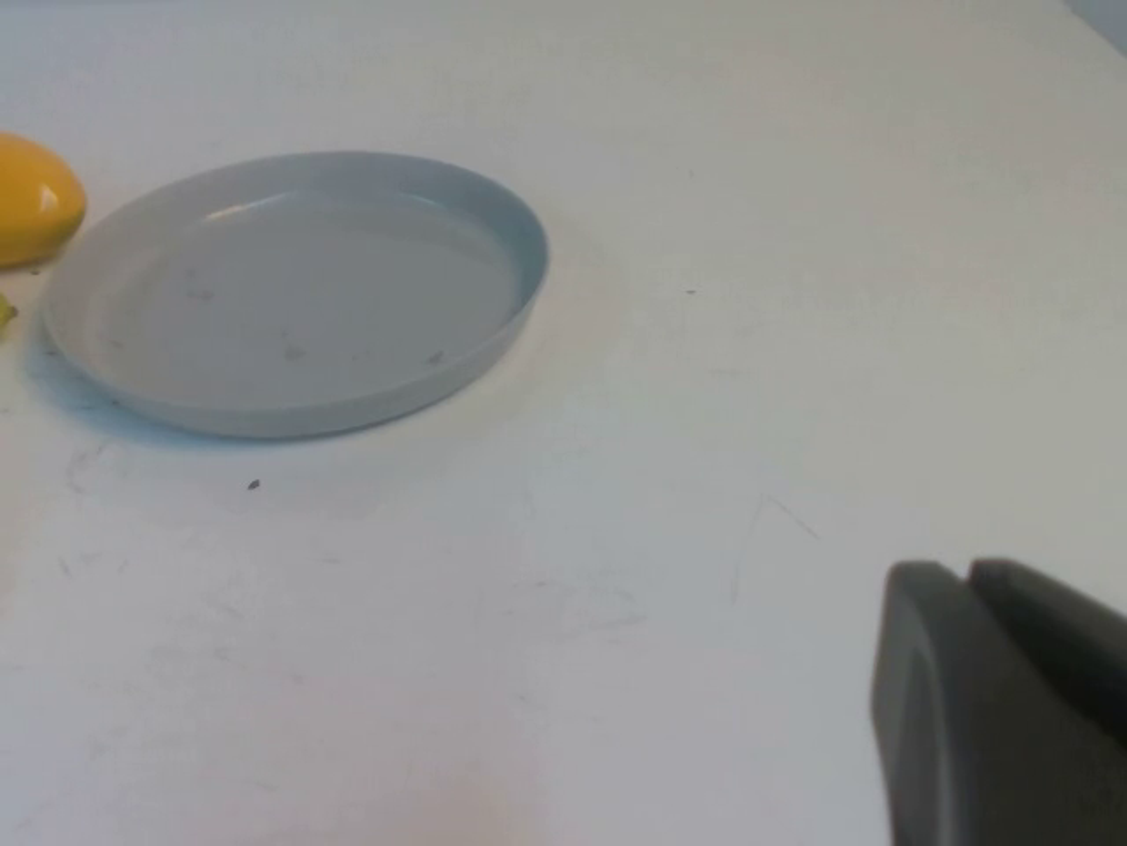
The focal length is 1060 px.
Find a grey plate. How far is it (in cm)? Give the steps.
Pixel: (291, 293)
Opposite edges: (45, 325), (546, 269)
Apparent span = √((546 - 45)² + (325 - 269)²) = 504 px
Physical span ≈ 18.9 cm
Depth = focal length · physical span / apparent span = 1060 · 18.9 / 504 = 39.8 cm
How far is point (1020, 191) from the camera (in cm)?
50.4
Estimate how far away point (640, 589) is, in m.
0.309
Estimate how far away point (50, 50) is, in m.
0.628
